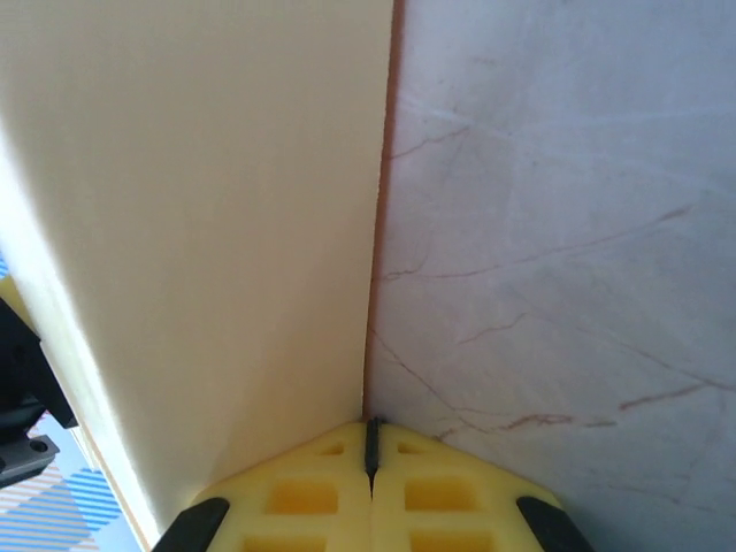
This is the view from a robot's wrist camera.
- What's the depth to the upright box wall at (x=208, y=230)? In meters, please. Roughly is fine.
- The depth is 0.05 meters.
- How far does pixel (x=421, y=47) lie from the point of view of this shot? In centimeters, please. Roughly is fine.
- The depth is 5 centimeters.
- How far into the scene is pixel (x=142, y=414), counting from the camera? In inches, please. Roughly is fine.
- Roughly 2 inches from the viewpoint.
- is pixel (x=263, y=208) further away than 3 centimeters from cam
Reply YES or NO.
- YES
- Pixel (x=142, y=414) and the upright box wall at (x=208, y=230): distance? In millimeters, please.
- Roughly 25 millimeters.
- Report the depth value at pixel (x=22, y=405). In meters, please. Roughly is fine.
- I'd estimate 0.17 meters.
